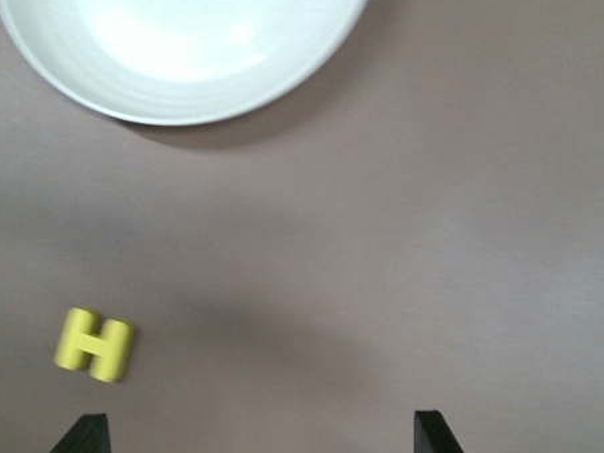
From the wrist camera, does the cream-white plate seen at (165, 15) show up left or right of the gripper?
left

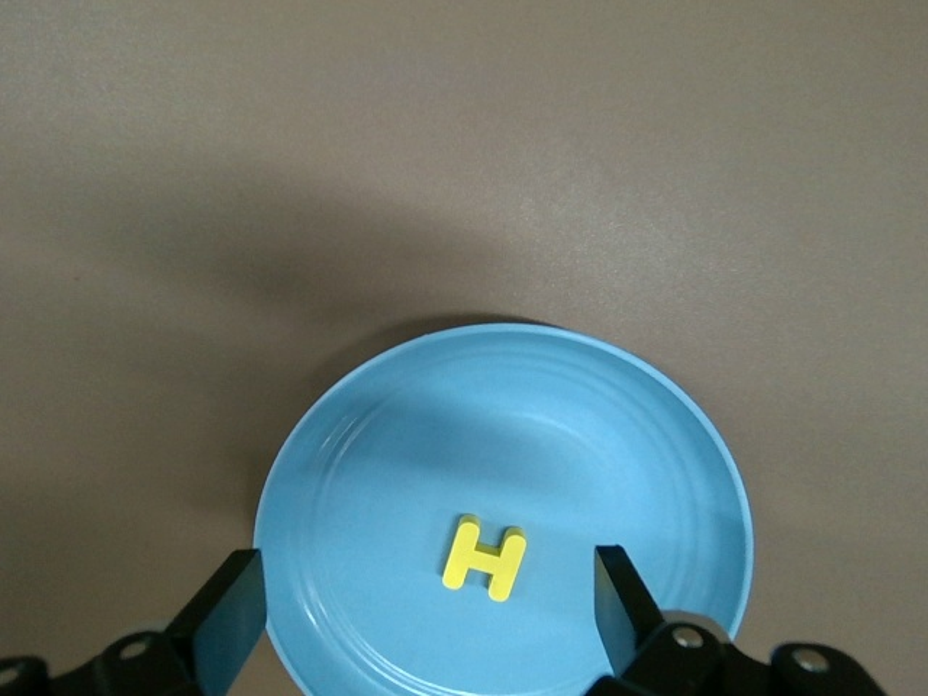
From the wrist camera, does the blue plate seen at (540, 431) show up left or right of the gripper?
right

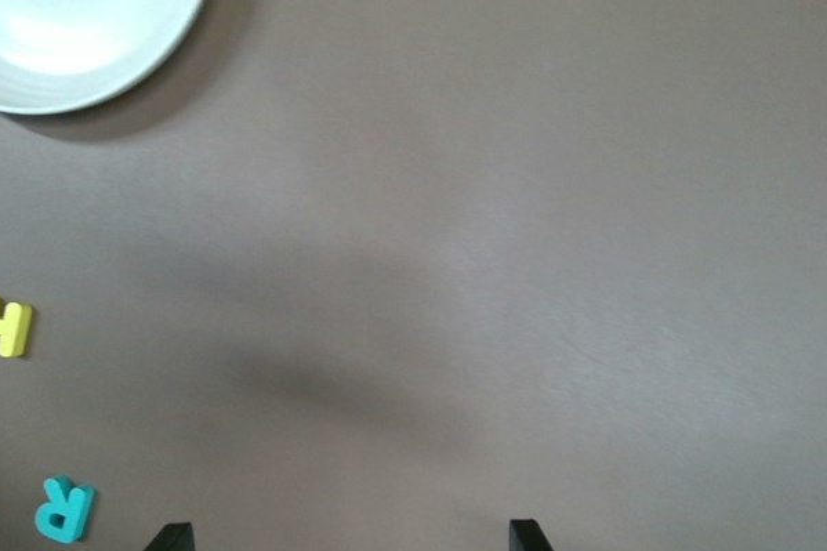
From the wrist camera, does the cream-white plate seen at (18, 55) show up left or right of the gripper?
left

